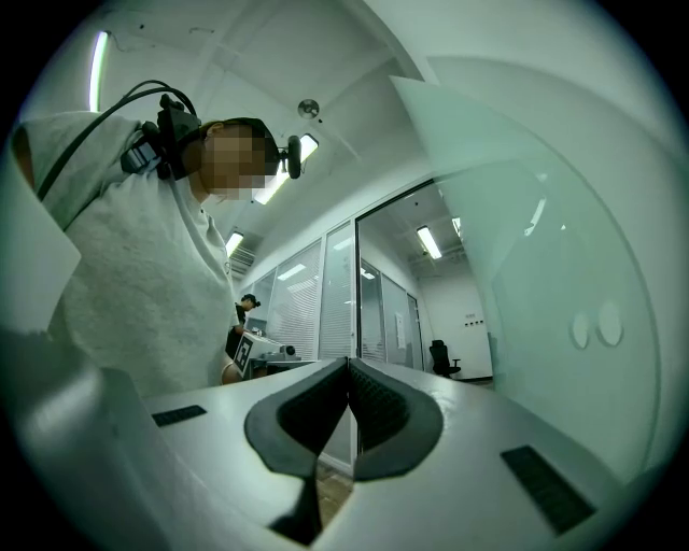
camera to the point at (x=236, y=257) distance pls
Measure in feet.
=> 12.8
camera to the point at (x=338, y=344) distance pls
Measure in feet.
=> 4.1
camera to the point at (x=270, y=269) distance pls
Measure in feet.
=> 9.2
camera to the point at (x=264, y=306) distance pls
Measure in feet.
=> 8.5
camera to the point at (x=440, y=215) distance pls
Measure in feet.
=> 9.8
